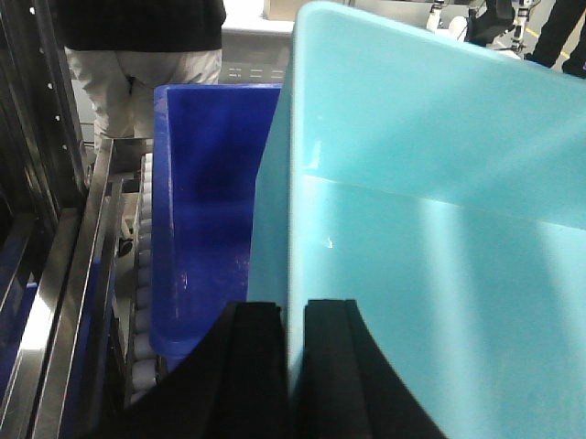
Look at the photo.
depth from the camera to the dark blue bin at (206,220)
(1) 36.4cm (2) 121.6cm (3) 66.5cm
3

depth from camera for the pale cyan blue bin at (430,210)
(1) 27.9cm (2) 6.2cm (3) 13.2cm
1

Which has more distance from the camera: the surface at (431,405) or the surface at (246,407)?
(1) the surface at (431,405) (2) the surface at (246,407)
1

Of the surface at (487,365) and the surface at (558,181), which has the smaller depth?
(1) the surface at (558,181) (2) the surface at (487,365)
2

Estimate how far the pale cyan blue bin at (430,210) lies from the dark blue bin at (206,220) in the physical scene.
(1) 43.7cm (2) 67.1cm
1

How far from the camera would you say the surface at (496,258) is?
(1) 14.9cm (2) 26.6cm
2

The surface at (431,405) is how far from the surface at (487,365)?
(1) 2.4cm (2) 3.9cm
2

